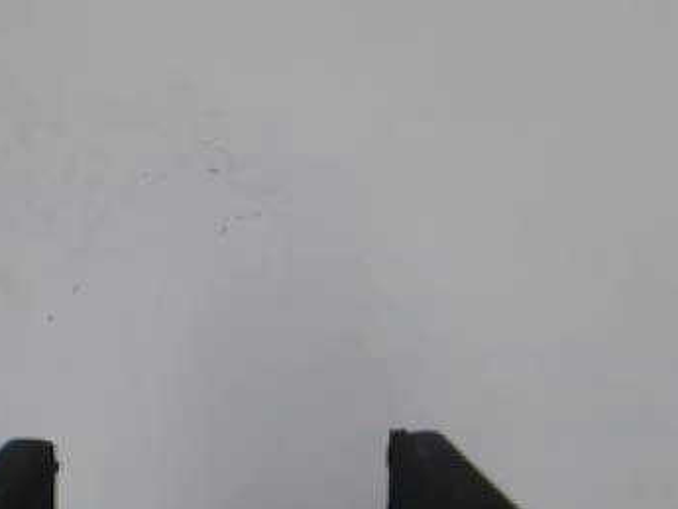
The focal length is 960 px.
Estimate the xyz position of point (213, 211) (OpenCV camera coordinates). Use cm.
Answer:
(-6.0, -2.1, 45.6)

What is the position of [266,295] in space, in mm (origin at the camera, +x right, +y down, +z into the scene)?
(-32, 18, 428)

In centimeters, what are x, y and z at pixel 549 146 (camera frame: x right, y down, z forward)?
(10.5, -5.4, 50.8)

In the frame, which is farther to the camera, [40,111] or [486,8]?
[486,8]

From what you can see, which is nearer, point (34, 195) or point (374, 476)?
point (374, 476)

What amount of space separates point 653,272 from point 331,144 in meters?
0.163

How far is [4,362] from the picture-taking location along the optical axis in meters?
0.390

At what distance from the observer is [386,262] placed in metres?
0.447

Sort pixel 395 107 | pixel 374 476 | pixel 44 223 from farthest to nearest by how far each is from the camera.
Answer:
1. pixel 395 107
2. pixel 44 223
3. pixel 374 476

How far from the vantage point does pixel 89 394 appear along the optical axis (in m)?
0.386

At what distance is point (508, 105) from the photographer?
1.719 feet

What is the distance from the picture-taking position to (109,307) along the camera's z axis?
0.414 meters

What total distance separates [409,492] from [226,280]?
0.330 metres

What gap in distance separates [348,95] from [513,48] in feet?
0.334

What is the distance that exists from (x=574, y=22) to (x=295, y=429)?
0.312 m

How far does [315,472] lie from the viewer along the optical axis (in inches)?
14.80

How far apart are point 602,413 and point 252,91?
23.9cm

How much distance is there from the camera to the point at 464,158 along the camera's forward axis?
49.6cm

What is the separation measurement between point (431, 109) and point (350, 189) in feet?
0.244

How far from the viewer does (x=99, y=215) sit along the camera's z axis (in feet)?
1.464

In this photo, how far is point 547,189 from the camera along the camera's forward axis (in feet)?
1.599

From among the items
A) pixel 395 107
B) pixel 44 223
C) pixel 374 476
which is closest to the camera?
pixel 374 476

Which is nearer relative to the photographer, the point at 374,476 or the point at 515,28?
the point at 374,476
